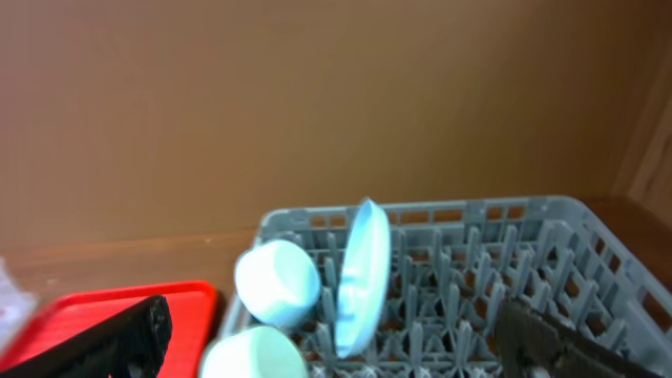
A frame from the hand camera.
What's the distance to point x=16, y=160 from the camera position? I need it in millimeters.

About 604 mm

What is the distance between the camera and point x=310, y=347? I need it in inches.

About 17.5 in

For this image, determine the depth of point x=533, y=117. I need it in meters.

About 0.577 m

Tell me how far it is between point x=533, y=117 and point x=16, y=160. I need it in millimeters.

About 913 mm

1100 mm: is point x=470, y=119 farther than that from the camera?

No

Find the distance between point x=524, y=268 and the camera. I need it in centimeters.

About 48.3 cm

